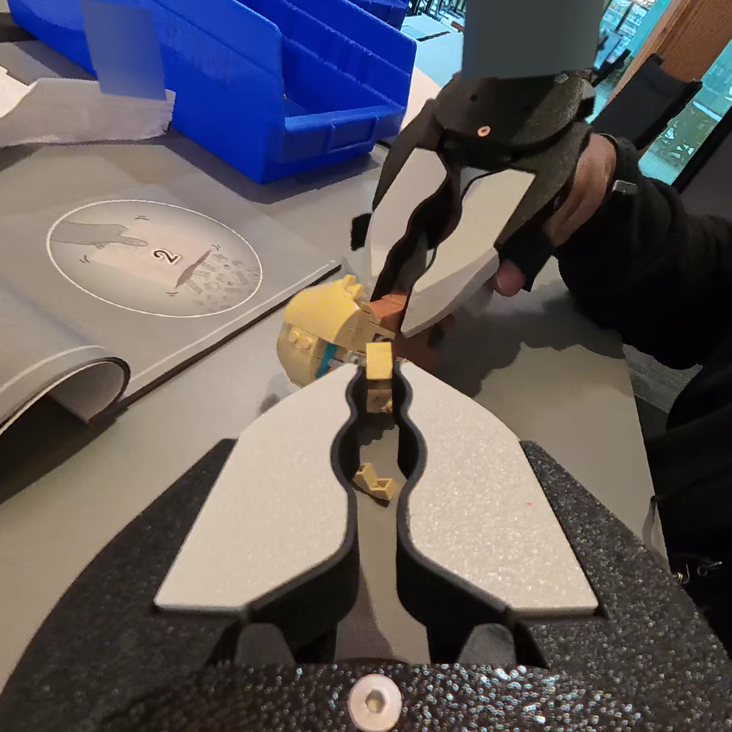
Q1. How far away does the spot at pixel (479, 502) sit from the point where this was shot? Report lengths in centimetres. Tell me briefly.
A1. In this image, the depth of the spot at pixel (479, 502) is roughly 7.7 centimetres.

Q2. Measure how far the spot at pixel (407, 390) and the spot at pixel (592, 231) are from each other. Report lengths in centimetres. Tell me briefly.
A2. Straight-line distance, the spot at pixel (407, 390) to the spot at pixel (592, 231): 27.9 centimetres.

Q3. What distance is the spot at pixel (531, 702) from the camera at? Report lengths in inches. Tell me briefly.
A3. From the viewpoint of this photo, the spot at pixel (531, 702) is 1.8 inches away.

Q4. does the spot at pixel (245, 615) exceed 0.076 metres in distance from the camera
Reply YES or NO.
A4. NO

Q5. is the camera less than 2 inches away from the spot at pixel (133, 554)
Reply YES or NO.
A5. NO

